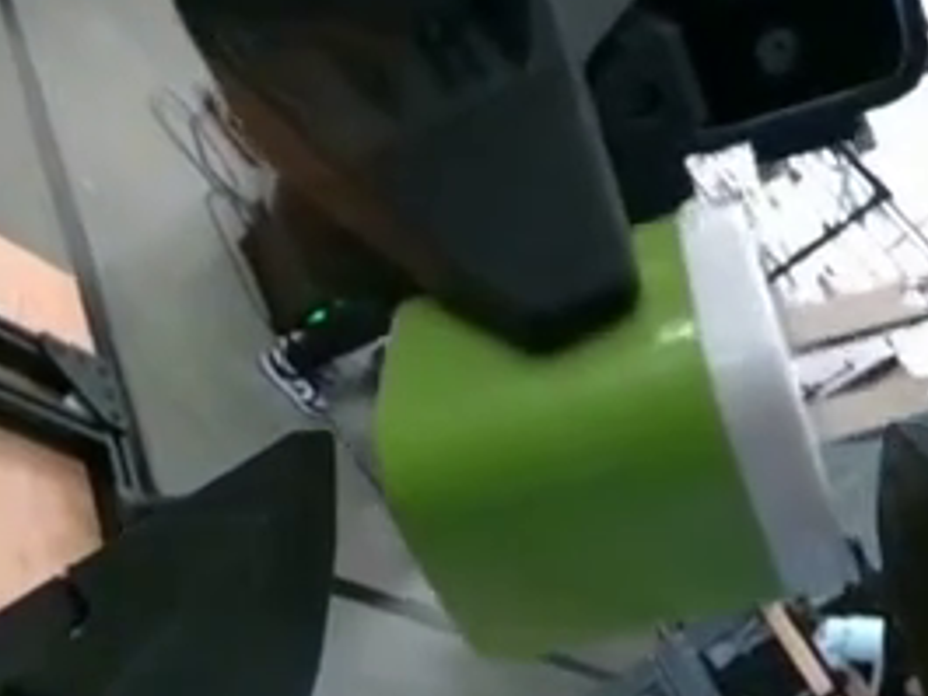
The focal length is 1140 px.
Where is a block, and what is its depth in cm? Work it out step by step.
Location: (572, 456)
Edges: (394, 514), (798, 387)
Size in the image = √((798 − 394)² + (514 − 387)²) = 423 px
Real size ≈ 3.8 cm
Distance = focal length × real size ÷ size in the image = 1140 × 3.8 ÷ 423 = 10.2 cm
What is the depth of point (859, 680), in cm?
304.2
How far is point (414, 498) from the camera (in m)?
0.103
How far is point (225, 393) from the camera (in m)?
3.103
